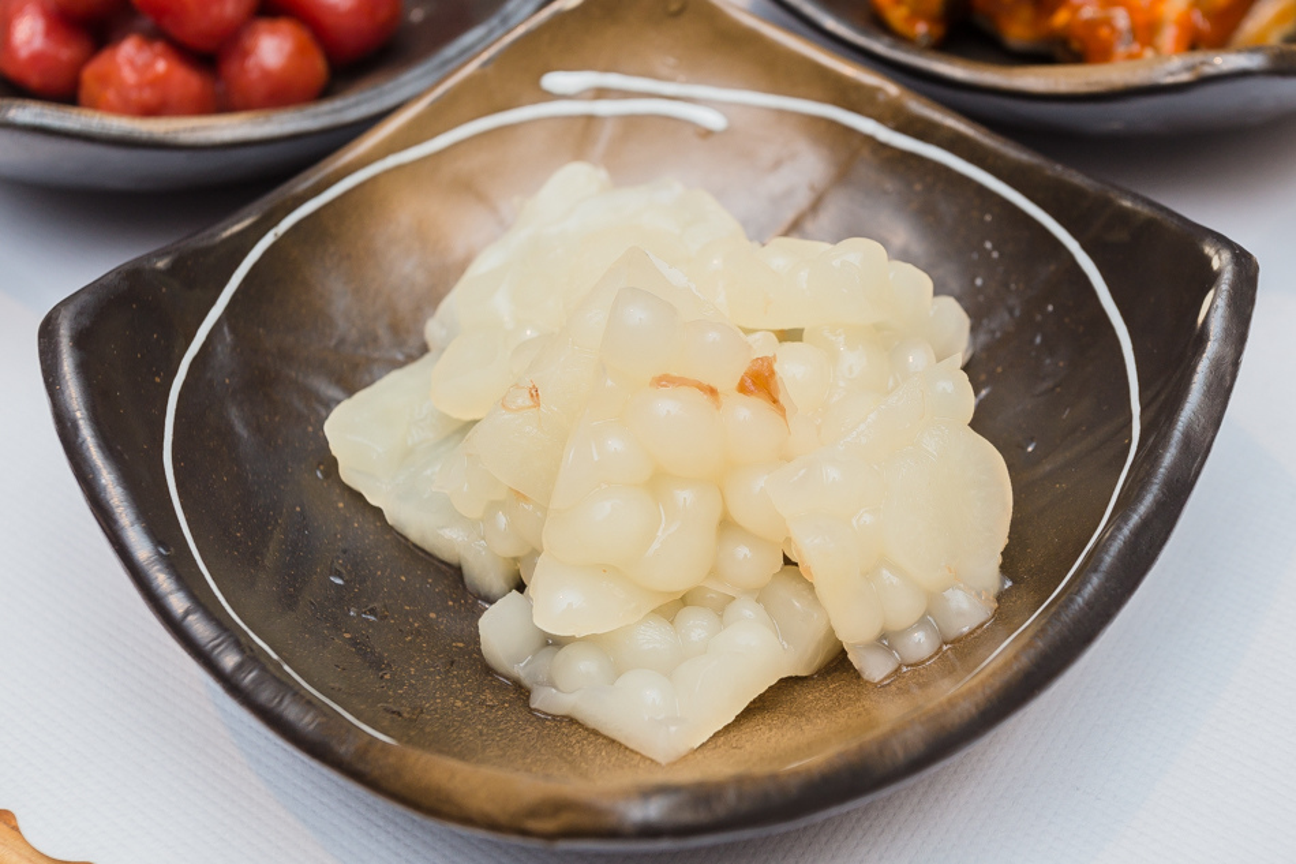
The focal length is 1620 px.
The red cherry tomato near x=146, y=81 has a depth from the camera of two hundred fifty-three millimetres.
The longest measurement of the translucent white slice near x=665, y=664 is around thirty-nine millimetres.
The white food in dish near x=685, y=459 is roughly seventy-seven millimetres across.
